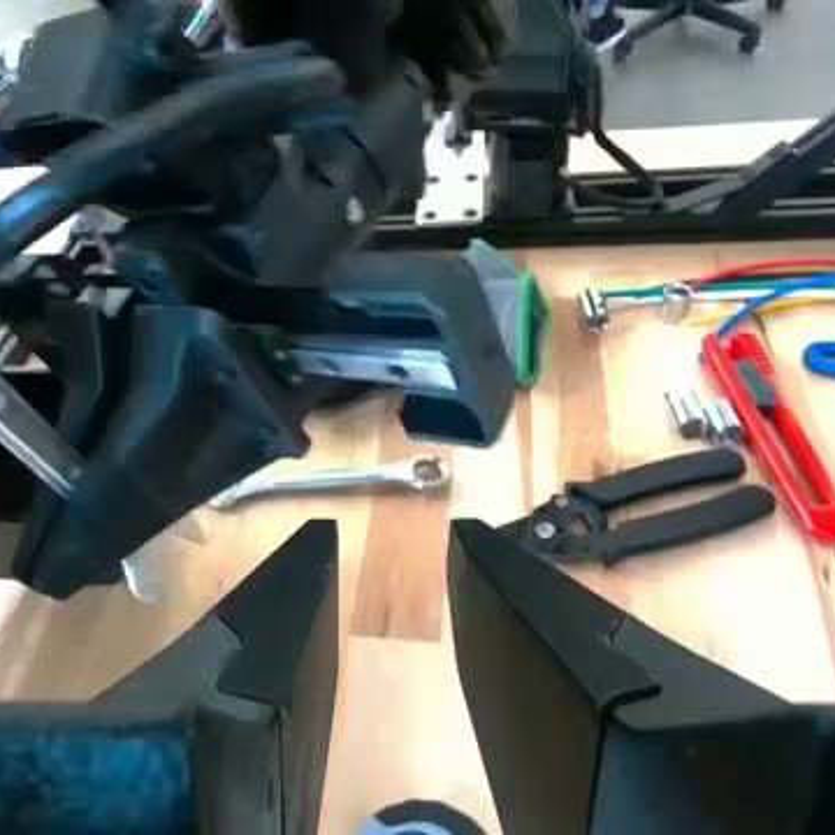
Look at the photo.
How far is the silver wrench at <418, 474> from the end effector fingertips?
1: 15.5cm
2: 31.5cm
2
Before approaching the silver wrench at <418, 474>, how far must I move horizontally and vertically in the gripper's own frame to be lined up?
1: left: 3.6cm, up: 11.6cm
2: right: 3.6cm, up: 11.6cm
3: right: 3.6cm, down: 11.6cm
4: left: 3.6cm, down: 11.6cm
3
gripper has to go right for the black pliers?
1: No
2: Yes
2
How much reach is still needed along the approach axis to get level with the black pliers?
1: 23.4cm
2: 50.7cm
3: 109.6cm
1
